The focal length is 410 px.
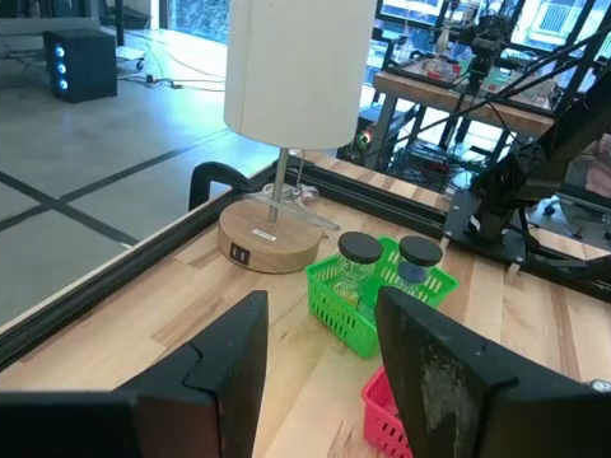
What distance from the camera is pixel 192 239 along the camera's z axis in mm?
551

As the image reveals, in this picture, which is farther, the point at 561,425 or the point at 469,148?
the point at 469,148

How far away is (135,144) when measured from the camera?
2812 millimetres

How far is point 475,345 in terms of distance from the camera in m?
0.073

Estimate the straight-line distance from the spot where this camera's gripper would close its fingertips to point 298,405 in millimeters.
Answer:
292

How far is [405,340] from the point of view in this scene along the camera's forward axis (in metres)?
0.087

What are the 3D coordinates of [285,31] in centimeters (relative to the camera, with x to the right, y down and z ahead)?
(-1.9, -18.3, 38.1)

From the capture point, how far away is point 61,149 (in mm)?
2534

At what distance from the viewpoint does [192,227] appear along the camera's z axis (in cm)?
55.5

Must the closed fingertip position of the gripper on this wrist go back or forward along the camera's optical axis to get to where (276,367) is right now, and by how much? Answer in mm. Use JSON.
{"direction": "forward", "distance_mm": 288}

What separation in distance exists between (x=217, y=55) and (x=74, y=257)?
12.328ft

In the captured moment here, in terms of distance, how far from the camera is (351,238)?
434mm

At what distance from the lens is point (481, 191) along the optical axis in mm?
641

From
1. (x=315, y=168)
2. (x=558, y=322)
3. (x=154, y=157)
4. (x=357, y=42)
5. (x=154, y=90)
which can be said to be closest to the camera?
(x=357, y=42)

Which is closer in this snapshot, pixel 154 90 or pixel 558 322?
pixel 558 322

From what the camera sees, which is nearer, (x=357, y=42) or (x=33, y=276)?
(x=357, y=42)

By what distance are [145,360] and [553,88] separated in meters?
2.140

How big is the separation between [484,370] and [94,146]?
9.880 feet

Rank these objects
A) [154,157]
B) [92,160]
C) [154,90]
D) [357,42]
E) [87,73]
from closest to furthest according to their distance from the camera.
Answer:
[357,42], [92,160], [154,157], [87,73], [154,90]

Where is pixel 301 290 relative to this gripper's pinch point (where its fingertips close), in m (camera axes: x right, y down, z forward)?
(-0.012, 0.055, 0.395)

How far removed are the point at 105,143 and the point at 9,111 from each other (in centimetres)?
84.7

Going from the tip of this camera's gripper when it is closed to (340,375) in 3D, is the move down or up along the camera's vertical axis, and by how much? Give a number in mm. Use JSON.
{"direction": "down", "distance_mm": 124}

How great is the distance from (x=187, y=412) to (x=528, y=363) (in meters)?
0.054

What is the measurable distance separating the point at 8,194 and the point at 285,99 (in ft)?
7.209

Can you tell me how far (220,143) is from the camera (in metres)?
3.086

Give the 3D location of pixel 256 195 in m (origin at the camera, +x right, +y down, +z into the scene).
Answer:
(-0.070, -0.048, 0.586)

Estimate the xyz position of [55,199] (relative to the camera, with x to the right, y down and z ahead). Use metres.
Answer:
(-1.295, -0.155, 2.068)
